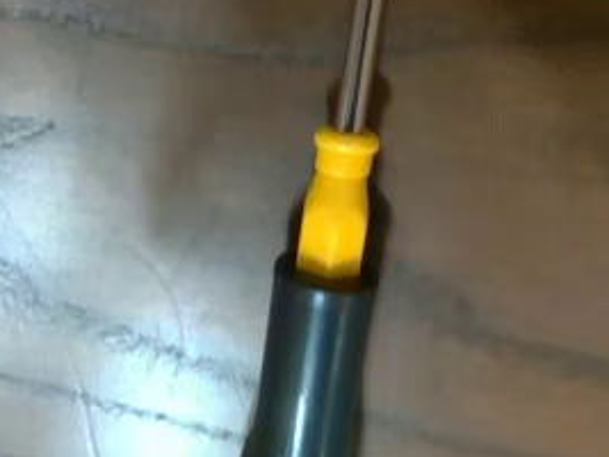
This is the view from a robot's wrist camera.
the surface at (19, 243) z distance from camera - 13.8 cm
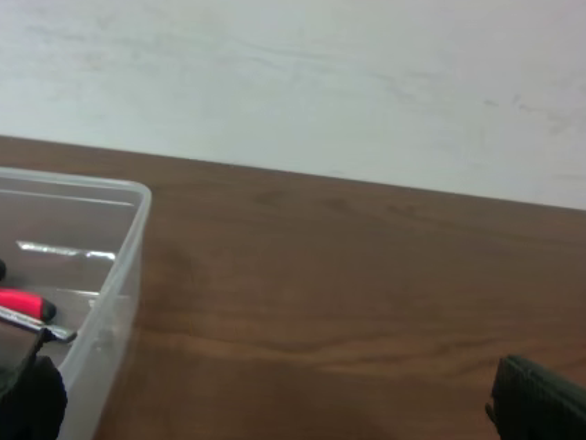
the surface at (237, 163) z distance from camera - 61.4 cm
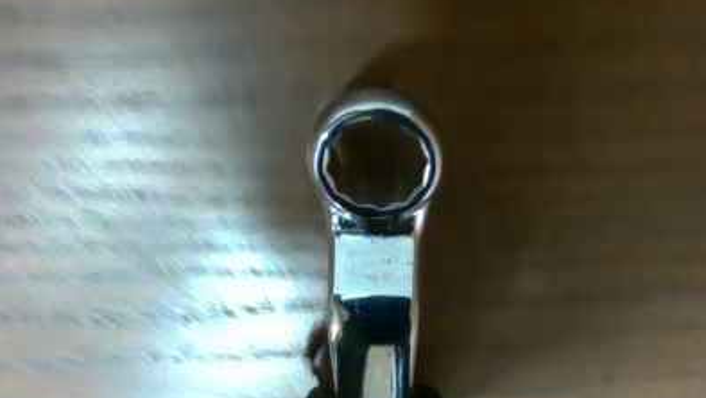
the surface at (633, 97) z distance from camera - 7.1 cm
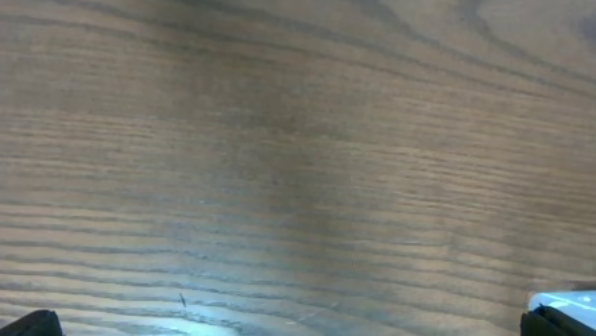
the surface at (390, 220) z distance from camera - 32.4 cm
